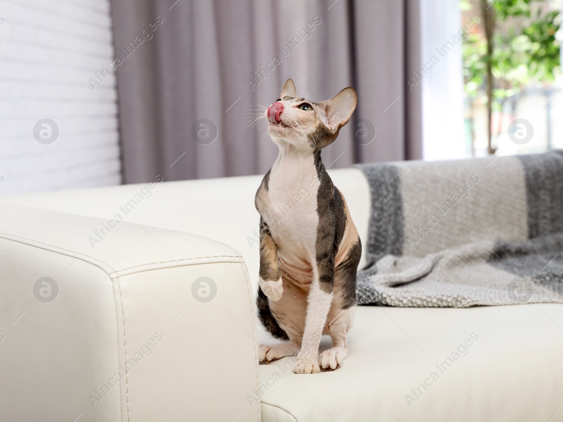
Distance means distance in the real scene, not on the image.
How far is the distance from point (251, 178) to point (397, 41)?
116cm

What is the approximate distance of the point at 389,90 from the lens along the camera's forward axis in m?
2.30

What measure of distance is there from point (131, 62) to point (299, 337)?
1.86 metres

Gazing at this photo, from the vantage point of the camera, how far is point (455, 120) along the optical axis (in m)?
2.42

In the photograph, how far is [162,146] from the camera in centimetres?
249

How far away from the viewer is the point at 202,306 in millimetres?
645

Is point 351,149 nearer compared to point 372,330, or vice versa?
point 372,330

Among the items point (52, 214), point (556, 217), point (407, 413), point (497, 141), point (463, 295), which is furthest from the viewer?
point (497, 141)

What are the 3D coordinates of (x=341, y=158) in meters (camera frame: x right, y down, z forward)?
(0.27, -0.24, 2.35)

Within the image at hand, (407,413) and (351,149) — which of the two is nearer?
(407,413)

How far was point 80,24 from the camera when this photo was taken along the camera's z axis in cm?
222

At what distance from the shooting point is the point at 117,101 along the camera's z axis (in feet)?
8.21

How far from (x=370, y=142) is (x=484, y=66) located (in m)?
0.91

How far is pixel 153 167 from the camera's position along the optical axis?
2.49m

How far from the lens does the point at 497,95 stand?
9.27 ft

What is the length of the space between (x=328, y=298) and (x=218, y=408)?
264 mm

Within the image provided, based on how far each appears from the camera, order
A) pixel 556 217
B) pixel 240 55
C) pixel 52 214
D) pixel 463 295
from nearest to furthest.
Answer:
pixel 52 214 → pixel 463 295 → pixel 556 217 → pixel 240 55

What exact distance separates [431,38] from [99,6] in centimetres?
153

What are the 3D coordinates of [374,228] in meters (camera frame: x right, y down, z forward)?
(0.29, 0.05, 1.59)

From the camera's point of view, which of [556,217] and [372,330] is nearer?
[372,330]

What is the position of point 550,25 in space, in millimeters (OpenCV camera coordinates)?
(1321, -911, 2534)

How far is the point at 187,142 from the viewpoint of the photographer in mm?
2428

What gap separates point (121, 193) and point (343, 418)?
0.87 meters
